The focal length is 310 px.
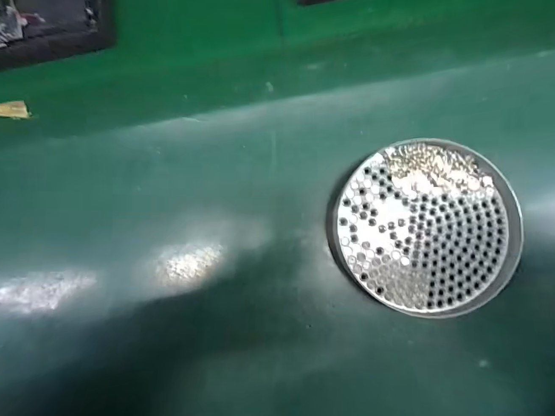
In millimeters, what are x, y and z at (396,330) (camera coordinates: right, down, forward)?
(110, 114, 297)

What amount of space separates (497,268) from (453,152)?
3.20 inches

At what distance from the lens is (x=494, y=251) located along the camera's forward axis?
21.6 centimetres

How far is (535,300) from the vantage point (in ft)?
0.806

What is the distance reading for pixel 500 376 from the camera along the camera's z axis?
25.6 centimetres

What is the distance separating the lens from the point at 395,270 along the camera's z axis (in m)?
0.216

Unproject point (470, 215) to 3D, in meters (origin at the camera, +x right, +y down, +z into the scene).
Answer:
(0.129, 0.005, 0.219)

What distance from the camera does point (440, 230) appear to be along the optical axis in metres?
0.218

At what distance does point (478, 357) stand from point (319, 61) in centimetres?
26.9

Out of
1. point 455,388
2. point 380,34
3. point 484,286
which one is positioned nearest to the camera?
point 484,286

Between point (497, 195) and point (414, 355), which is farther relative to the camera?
point (414, 355)

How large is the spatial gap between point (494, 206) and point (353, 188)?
0.306 feet

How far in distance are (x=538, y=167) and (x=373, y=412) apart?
0.794 feet

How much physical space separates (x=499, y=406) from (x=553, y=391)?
3.8 cm

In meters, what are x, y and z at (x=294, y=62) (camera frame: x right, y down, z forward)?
(0.012, -0.111, 0.240)

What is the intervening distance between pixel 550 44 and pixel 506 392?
266 mm

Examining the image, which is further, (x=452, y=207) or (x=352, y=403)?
(x=352, y=403)

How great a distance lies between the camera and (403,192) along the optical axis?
8.66 inches

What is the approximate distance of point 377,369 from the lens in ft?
0.958

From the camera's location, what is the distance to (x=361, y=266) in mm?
215

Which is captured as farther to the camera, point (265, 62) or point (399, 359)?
point (399, 359)

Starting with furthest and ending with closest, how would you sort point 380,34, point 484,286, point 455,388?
point 455,388, point 380,34, point 484,286

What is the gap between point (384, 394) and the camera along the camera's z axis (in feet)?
0.934
